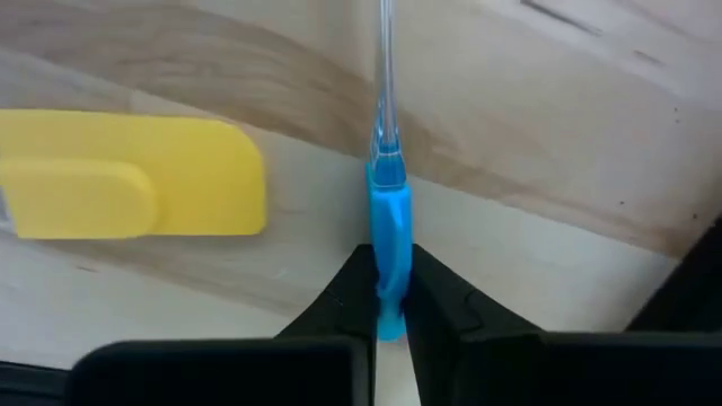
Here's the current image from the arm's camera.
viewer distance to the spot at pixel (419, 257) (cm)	9.3
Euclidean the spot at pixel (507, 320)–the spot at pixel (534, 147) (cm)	5.1
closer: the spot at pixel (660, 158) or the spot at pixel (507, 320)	spot at pixel (507, 320)
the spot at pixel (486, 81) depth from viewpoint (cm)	8.7
